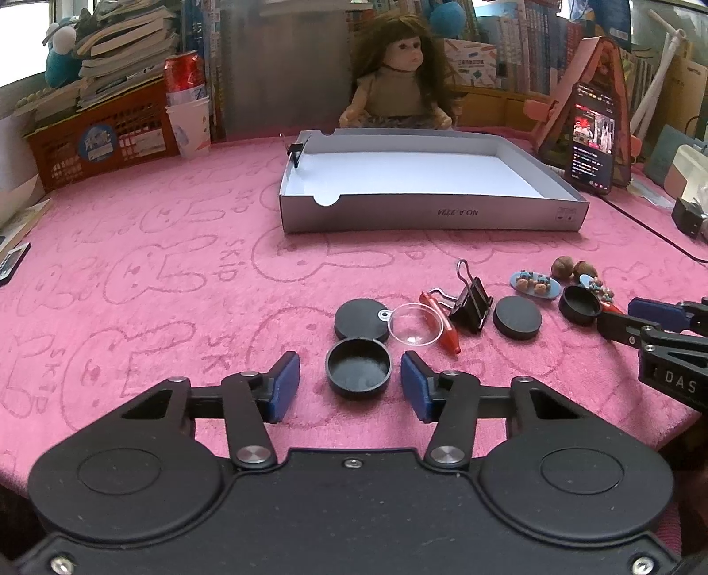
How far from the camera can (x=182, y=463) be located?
0.05 meters

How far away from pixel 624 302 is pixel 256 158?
476 mm

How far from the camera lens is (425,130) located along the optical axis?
1.433 feet

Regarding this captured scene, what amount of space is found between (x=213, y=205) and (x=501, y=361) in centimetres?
31.0

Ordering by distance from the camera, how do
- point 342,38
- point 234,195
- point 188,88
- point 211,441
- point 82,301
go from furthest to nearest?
point 342,38
point 188,88
point 234,195
point 82,301
point 211,441

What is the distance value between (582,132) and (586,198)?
0.335ft

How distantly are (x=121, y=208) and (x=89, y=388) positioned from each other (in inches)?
11.27

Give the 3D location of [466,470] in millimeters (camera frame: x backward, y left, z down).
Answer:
(-56, -23, 39)

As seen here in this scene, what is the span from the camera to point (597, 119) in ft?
1.14

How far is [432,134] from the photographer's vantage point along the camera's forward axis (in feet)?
1.45

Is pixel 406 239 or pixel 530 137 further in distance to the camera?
pixel 530 137

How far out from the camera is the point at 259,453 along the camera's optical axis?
60mm

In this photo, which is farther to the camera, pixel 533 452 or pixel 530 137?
pixel 530 137

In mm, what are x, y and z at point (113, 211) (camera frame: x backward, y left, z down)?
(-340, 311, -88)

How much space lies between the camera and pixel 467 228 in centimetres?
28.1

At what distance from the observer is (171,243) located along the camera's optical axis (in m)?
0.27

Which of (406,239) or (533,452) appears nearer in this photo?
(533,452)

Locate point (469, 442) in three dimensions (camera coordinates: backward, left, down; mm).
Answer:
(-64, -26, 36)

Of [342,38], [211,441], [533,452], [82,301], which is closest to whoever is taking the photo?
[533,452]

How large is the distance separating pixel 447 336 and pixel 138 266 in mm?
254

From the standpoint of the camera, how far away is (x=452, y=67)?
1.697ft

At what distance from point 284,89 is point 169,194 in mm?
295

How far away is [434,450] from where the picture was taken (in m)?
0.06
